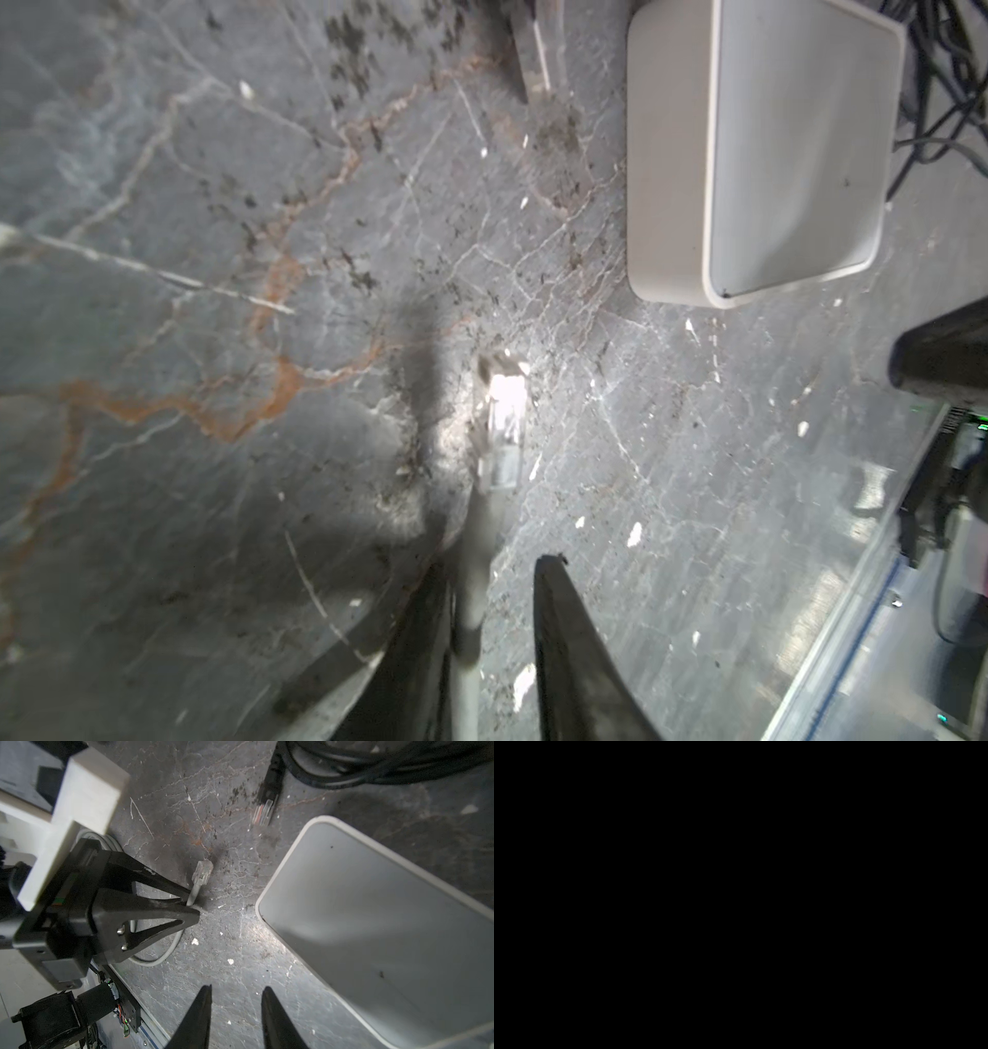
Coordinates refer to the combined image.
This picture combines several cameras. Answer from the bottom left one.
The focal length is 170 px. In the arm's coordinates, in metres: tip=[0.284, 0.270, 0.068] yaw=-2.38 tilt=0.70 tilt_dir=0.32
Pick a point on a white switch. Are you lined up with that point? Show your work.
White switch: at (374, 927)
Spot straight below the gripper: (277, 951)
Error right in the image ≈ 0.057 m
Error up in the image ≈ 0.038 m
Image right, in the arm's axes = (cos(yaw), sin(yaw)) = (cos(-2.38), sin(-2.38)) = (-0.724, -0.690)
Image up, in the arm's axes = (-sin(yaw), cos(yaw)) = (0.690, -0.724)
Move = error right × image right + error up × image up = 0.057 × (-0.724, -0.690) + 0.038 × (0.690, -0.724) = (-0.015, -0.067) m
Goal = tip + move = (0.284, 0.270) + (-0.015, -0.067) = (0.269, 0.203) m
Distance to move = √((-0.015)² + (-0.067)²) = 0.069 m
Lined up (within 0.02 m)? 0.069 ≥ 0.02, so no
